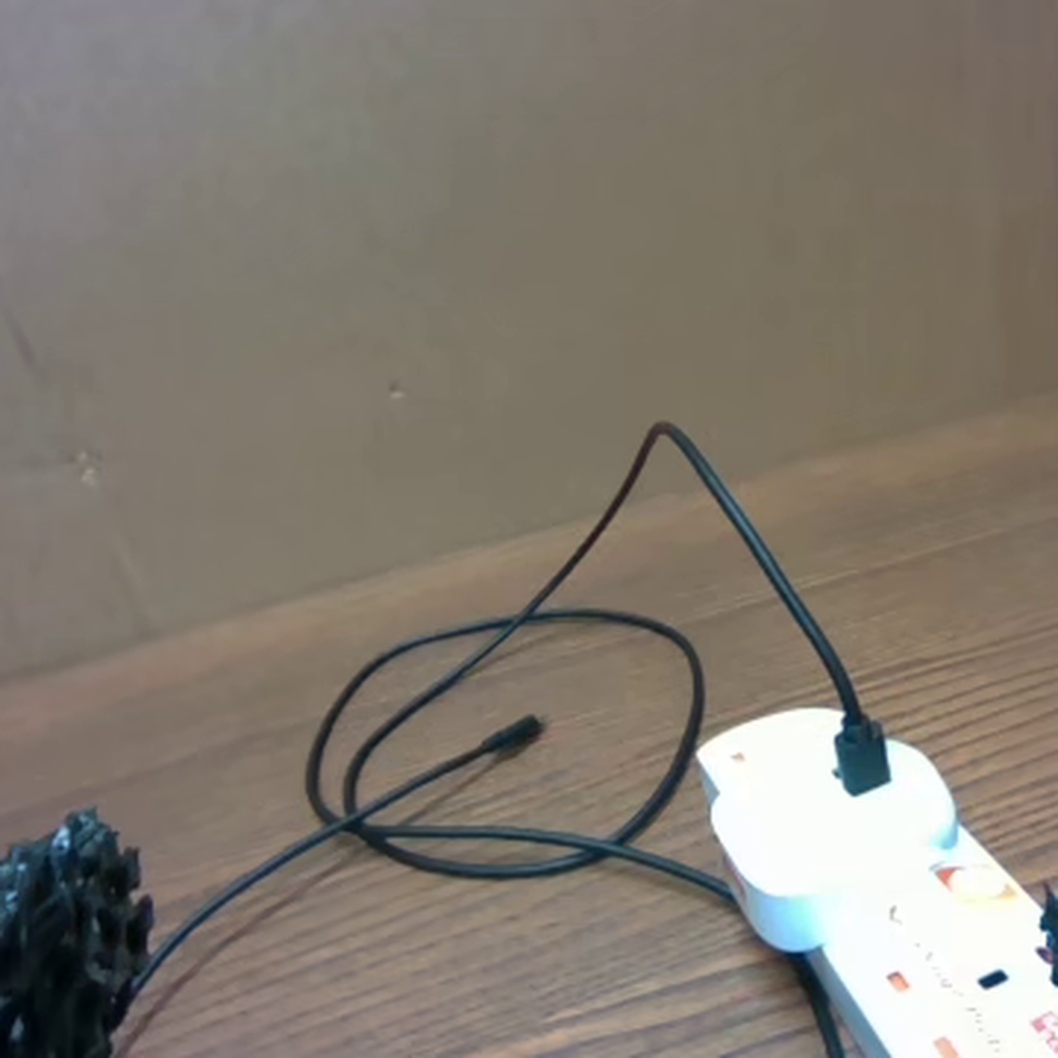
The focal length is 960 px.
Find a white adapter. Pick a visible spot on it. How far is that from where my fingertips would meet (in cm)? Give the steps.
Where the fingertips would meet: pixel (613, 874), depth ~ 9.5 cm
White adapter: pixel (874, 891), depth ~ 26.9 cm
Forward = object depth - fingertip depth = 26.9 - 9.5 = 17.4 cm
Right of the fingertips ~ 7.3 cm
Down from the fingertips ~ 6.9 cm
Total distance = sqrt(forward**2 + right**2 + down**2) = sqrt(17.4**2 + 7.3**2 + 6.9**2) = 20.1 cm
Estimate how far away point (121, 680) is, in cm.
56.7
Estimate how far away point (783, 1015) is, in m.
0.28
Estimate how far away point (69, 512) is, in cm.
57.6
